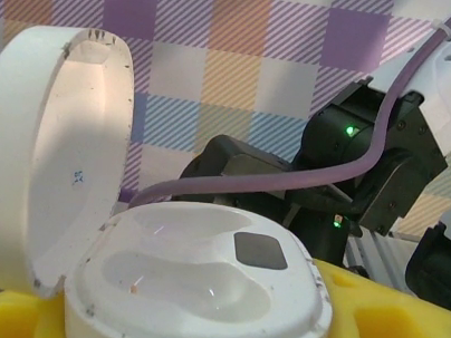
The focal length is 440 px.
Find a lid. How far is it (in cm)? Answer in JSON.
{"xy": [34, 88], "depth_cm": 7.0}
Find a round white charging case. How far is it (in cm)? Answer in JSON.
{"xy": [190, 296], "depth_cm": 6.9}
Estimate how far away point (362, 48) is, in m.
0.66
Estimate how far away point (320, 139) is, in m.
0.30
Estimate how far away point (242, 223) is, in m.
0.09
